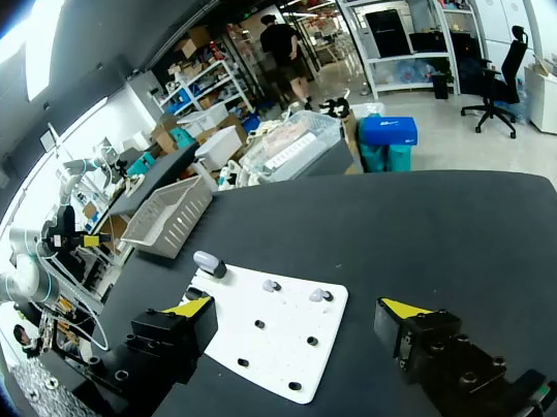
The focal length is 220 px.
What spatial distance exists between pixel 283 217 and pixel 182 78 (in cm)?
428.1

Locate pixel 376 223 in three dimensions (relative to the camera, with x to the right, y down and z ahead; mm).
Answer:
(148, 22, 306)

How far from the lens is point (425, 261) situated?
22.6 cm

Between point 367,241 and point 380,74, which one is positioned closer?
point 367,241

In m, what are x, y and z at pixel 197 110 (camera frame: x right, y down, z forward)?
(-1.597, -1.913, 3.765)

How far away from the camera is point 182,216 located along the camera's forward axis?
533mm

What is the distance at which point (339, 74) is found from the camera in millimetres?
3980

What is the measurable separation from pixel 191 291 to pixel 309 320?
209 millimetres

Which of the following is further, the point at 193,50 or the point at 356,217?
the point at 193,50

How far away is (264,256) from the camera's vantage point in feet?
1.210

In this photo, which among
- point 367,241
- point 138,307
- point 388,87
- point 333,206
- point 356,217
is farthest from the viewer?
point 388,87

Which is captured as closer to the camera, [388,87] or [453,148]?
[453,148]

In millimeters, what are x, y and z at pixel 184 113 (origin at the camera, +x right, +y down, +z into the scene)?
(-2068, -2086, 4117)

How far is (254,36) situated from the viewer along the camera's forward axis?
315.9 centimetres

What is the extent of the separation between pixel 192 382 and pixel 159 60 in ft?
18.296

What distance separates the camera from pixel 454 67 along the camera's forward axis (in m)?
1.553

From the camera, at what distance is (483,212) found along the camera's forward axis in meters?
0.216

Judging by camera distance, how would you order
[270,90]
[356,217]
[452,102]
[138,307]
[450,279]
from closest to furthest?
[450,279], [356,217], [138,307], [452,102], [270,90]

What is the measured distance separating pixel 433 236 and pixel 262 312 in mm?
261

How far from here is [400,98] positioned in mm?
2237

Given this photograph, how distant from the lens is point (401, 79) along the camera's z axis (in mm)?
2210

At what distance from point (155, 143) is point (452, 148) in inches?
179.49

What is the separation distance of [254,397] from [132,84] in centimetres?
565.1
